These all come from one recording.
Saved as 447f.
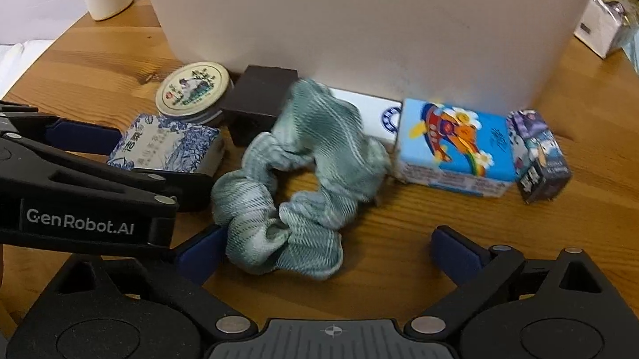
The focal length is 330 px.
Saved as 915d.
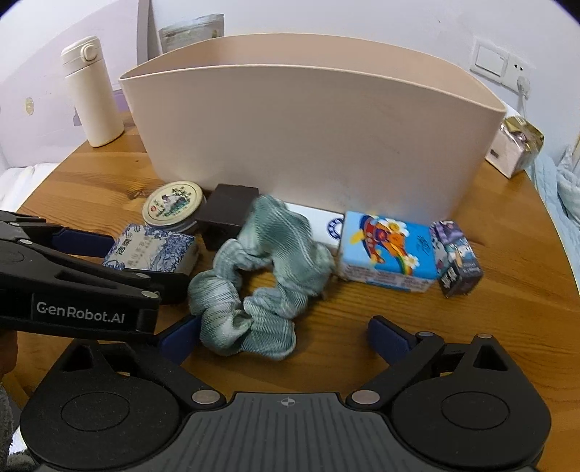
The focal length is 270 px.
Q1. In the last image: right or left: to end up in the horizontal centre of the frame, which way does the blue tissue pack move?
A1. left

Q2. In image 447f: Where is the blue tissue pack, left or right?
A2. right

